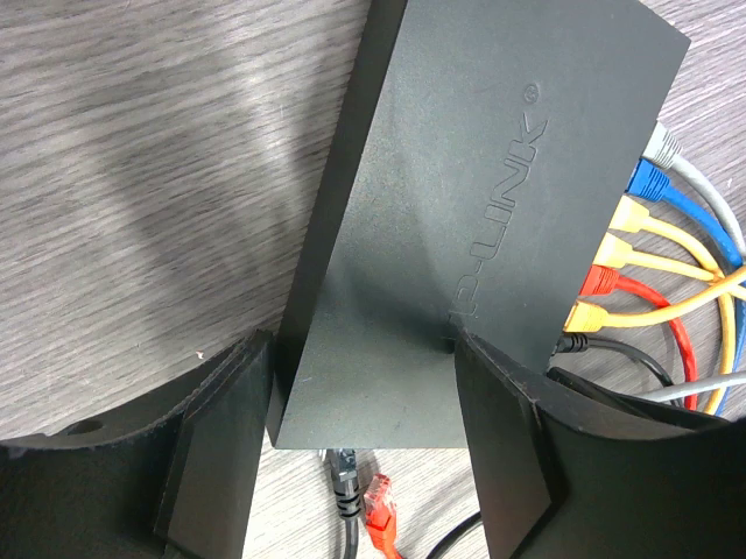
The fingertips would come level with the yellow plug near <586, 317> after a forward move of 2.6 cm.
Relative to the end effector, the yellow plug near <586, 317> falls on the right.
